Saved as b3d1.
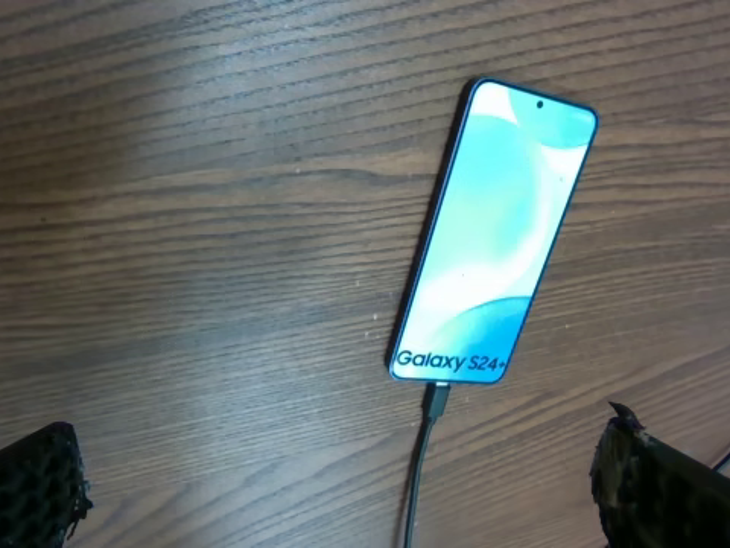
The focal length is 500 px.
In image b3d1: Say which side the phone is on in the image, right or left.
right
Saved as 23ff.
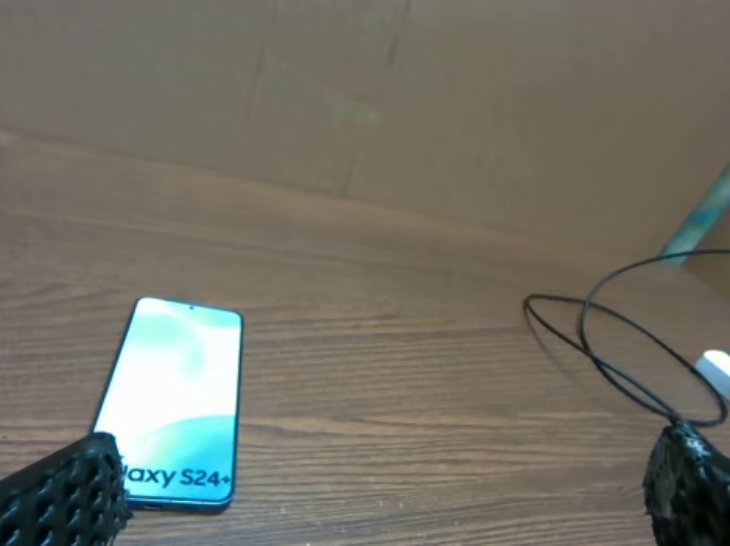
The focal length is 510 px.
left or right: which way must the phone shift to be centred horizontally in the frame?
right
